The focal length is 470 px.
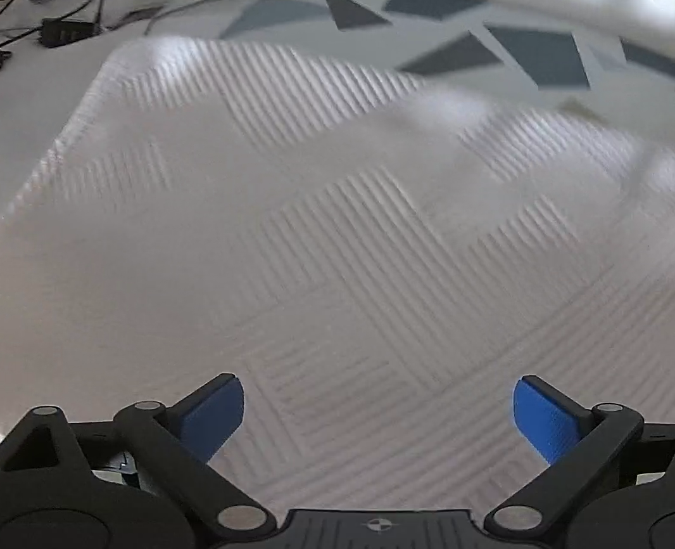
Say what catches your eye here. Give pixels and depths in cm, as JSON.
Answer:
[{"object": "table", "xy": [535, 52], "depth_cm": 38.0}]

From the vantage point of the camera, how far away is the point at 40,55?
0.368m

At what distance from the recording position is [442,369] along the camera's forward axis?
0.617ft

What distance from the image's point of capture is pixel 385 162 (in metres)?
0.265

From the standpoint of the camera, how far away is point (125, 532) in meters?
0.055

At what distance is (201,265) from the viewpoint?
219 millimetres

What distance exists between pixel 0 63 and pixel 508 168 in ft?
1.516

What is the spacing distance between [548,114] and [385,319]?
0.212 metres

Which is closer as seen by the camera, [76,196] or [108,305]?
[108,305]

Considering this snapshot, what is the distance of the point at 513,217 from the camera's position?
240 millimetres

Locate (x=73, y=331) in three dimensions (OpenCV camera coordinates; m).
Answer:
(-0.128, 0.027, 0.202)

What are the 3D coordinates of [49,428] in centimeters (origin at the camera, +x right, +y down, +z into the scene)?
(-6.1, 3.2, 8.2)

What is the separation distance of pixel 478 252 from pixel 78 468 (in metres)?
0.199

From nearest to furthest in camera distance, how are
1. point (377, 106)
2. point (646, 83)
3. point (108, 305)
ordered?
point (108, 305) < point (377, 106) < point (646, 83)

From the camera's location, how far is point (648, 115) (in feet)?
1.074

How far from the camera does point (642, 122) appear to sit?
319 millimetres

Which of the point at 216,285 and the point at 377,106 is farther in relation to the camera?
the point at 377,106

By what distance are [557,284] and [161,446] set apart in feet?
0.641
